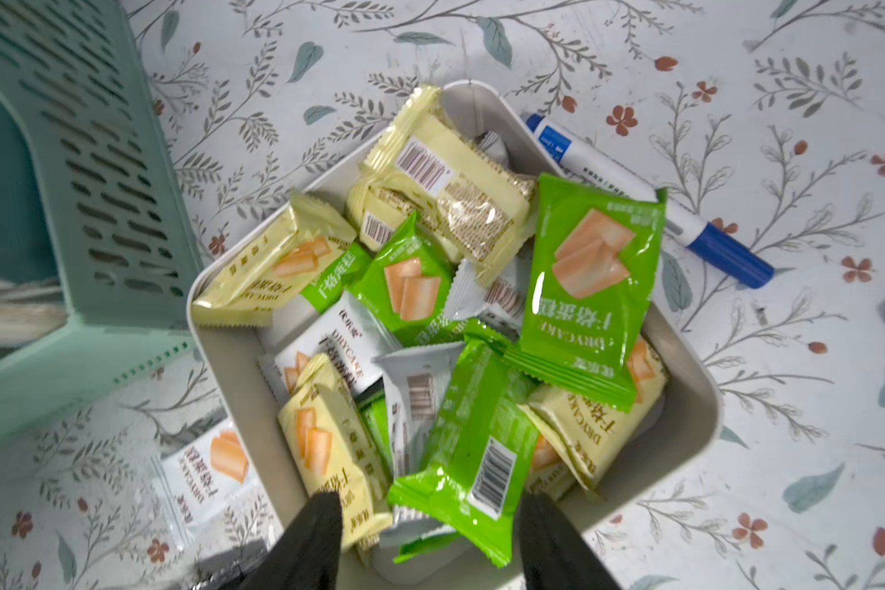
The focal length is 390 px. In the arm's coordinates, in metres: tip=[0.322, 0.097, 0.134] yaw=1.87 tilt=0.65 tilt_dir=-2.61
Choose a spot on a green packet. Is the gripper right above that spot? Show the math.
Green packet: pixel (466, 456)
Spot straight below the gripper: (463, 454)
Offset right in the image ≈ 0.001 m
Offset up in the image ≈ -0.001 m
Image right, in the arm's axes = (cos(yaw), sin(yaw)) = (cos(1.87), sin(1.87)) = (-0.295, 0.956)
Image up, in the arm's axes = (-sin(yaw), cos(yaw)) = (-0.956, -0.295)
Move = offset right × image right + offset up × image up = 0.001 × (-0.295, 0.956) + (-0.001) × (-0.956, -0.295) = (0.001, 0.001) m
Goal = tip + move = (0.322, 0.097) + (0.001, 0.001) = (0.323, 0.098) m
Length of the move = √(0.001² + 0.001²) = 0.001 m
Lined up (within 0.02 m)? 0.001 < 0.02, so yes
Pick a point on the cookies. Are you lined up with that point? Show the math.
Cookies: pixel (423, 287)
Spot straight below the gripper: (463, 454)
Offset right in the image ≈ -0.023 m
Offset up in the image ≈ 0.069 m
Image right, in the arm's axes = (cos(yaw), sin(yaw)) = (cos(1.87), sin(1.87)) = (-0.295, 0.956)
Image up, in the arm's axes = (-sin(yaw), cos(yaw)) = (-0.956, -0.295)
Move = offset right × image right + offset up × image up = -0.023 × (-0.295, 0.956) + 0.069 × (-0.956, -0.295) = (-0.059, -0.042) m
Goal = tip + move = (0.322, 0.097) + (-0.059, -0.042) = (0.263, 0.055) m
Length of the move = √((-0.059)² + (-0.042)²) = 0.072 m
Lined up (within 0.02 m)? 0.072 ≥ 0.02, so no
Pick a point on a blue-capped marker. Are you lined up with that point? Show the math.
Blue-capped marker: pixel (730, 256)
Spot straight below the gripper: (463, 454)
Offset right in the image ≈ 0.129 m
Offset up in the image ≈ 0.084 m
Image right, in the arm's axes = (cos(yaw), sin(yaw)) = (cos(1.87), sin(1.87)) = (-0.295, 0.956)
Image up, in the arm's axes = (-sin(yaw), cos(yaw)) = (-0.956, -0.295)
Move = offset right × image right + offset up × image up = 0.129 × (-0.295, 0.956) + 0.084 × (-0.956, -0.295) = (-0.118, 0.099) m
Goal = tip + move = (0.322, 0.097) + (-0.118, 0.099) = (0.204, 0.196) m
Length of the move = √((-0.118)² + 0.099²) = 0.154 m
Lined up (within 0.02 m)? 0.154 ≥ 0.02, so no
